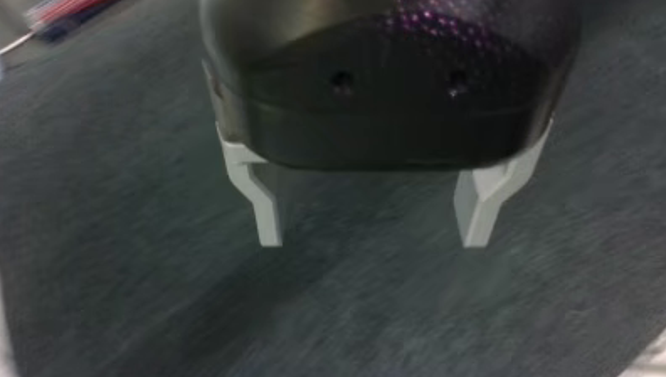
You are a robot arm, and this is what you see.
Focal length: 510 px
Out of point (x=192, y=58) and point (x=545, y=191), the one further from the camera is point (x=192, y=58).
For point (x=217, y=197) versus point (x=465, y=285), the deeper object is point (x=217, y=197).
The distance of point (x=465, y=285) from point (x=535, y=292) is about six centimetres.
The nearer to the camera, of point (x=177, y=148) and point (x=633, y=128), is point (x=633, y=128).
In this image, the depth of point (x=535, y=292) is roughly forty-six centimetres.
